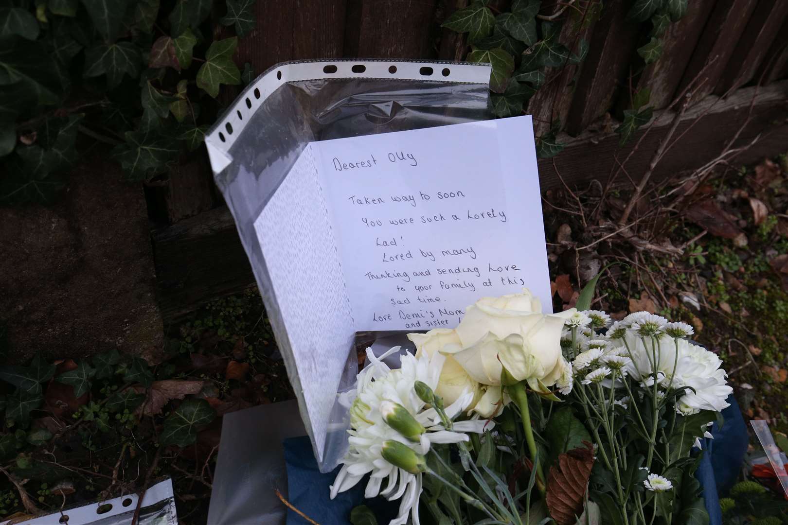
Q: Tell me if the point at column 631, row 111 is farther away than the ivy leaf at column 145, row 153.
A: Yes
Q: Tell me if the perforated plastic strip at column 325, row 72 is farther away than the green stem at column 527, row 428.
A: Yes
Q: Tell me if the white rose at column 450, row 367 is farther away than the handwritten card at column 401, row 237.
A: No
